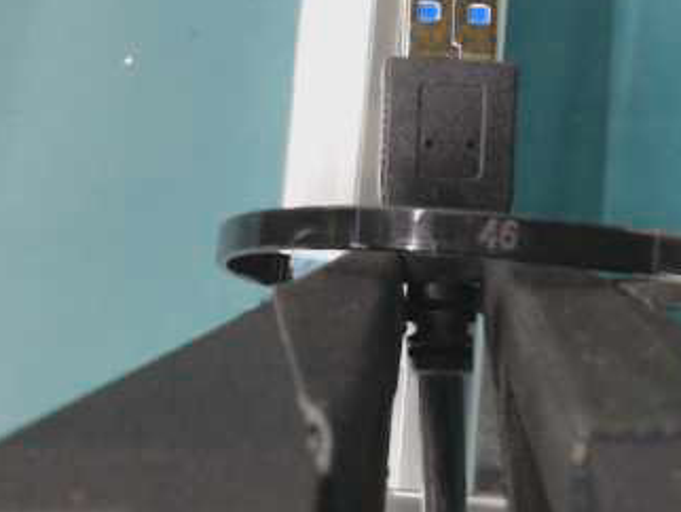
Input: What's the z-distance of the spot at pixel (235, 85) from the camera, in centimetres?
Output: 22.5 centimetres
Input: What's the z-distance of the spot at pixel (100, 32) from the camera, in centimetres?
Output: 22.7 centimetres
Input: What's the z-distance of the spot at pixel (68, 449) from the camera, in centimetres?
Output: 8.1 centimetres
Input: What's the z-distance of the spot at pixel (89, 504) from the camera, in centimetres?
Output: 7.7 centimetres
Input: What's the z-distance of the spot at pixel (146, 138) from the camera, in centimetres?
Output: 22.3 centimetres
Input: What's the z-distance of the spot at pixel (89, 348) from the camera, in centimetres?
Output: 21.6 centimetres
